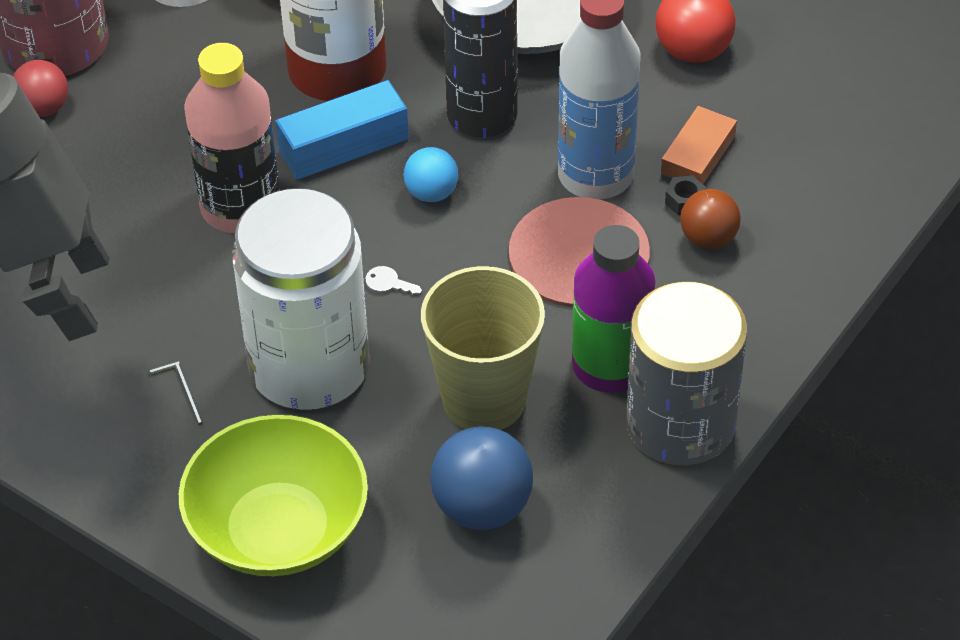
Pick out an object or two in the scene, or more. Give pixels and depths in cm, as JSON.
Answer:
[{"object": "can", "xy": [685, 373], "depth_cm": 152.7}, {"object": "block", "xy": [342, 129], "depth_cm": 175.9}]

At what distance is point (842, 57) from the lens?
1.849 m

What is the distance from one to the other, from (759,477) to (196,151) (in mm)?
936

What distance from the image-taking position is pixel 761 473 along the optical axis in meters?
2.448

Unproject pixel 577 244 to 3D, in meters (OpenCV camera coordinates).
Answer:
(0.070, -0.054, 1.728)

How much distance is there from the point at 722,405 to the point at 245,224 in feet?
1.085

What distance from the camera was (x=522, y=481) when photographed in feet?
5.063

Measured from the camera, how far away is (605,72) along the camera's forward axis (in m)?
1.663

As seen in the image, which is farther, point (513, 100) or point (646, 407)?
point (513, 100)

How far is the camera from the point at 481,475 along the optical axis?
1.531m

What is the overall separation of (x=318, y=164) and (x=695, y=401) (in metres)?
0.379

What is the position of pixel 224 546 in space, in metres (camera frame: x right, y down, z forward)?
(-0.165, 0.147, 1.561)

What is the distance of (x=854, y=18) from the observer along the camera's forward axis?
6.154 ft

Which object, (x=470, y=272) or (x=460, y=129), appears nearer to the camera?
(x=470, y=272)

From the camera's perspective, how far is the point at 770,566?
237.7cm

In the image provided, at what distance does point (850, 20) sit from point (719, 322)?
1.400 ft

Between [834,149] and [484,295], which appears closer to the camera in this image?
[484,295]

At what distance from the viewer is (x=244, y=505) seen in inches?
62.52
